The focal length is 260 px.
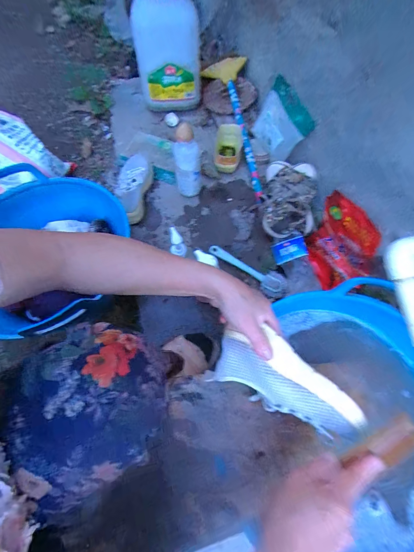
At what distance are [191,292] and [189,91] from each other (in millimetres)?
859

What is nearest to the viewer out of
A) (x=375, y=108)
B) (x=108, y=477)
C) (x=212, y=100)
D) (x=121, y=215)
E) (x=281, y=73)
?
(x=108, y=477)

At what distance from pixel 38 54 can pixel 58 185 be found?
0.967 metres

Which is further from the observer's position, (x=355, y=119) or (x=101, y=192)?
(x=101, y=192)

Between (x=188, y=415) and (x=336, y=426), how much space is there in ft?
0.609

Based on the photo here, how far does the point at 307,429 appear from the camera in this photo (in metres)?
0.372

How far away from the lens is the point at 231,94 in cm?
87.1

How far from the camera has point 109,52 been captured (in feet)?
4.245

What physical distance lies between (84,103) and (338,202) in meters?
1.034

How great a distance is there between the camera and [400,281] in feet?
0.976

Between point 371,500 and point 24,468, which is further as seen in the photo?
point 371,500

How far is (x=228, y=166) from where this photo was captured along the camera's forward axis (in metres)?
0.772

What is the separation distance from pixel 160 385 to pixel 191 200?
636 mm

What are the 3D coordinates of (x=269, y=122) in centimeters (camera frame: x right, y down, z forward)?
(18.9, -46.5, 77.6)

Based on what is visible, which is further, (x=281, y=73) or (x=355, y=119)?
(x=281, y=73)

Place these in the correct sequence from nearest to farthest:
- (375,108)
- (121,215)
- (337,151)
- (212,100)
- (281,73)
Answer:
(375,108) < (337,151) < (121,215) < (281,73) < (212,100)

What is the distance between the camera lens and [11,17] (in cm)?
106.3

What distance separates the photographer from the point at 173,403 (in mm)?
324

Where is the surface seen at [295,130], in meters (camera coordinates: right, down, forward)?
(0.244, -0.401, 0.706)

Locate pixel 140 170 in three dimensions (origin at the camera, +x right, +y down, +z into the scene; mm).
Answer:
(-188, -298, 725)

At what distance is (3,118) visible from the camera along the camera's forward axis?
73.3 cm

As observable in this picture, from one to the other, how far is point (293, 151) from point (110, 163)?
23.36 inches

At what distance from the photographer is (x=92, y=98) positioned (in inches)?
40.35
